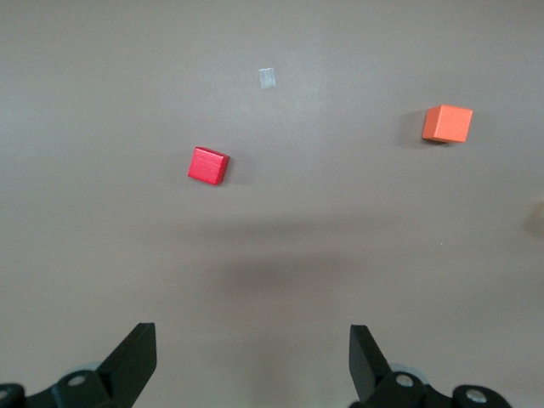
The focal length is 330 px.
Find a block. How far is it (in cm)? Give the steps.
Pixel: (446, 121)
Endpoints: (444, 141), (450, 105)
Span in the image = sqrt((450 - 444)^2 + (141 - 105)^2) = 36 px
Actual span: about 5.4 cm
Depth = focal length * actual span / span in the image = 330 * 5.4 / 36 = 49.5 cm
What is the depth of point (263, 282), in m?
0.600
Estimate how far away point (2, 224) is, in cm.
59.3
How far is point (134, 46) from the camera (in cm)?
53.1
